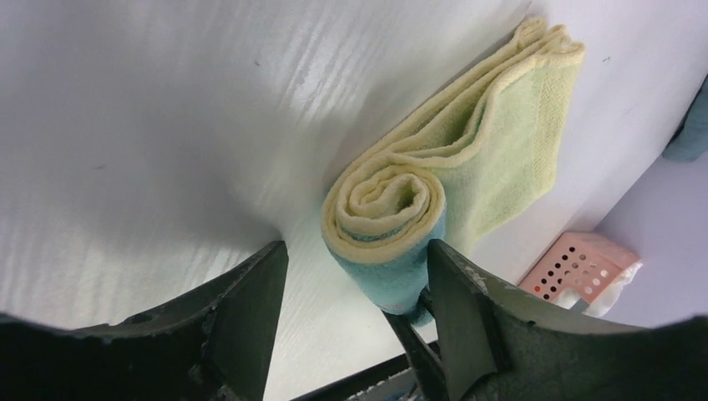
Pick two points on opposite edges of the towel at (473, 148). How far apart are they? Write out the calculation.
Physical size ≈ 14.2 cm
Edges: (356, 282), (571, 39)
Size in pixels = √((571 − 356)² + (282 − 39)²) = 324 px
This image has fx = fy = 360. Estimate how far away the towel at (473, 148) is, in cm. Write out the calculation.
Depth = focal length × physical size / size in pixels = 360 × 14.2 / 324 = 15.8 cm
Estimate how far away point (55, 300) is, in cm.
10.3
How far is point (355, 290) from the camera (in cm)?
21.7
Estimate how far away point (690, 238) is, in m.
0.619
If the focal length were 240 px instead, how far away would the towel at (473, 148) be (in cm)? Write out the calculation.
Depth = focal length × physical size / size in pixels = 240 × 14.2 / 324 = 10.5 cm
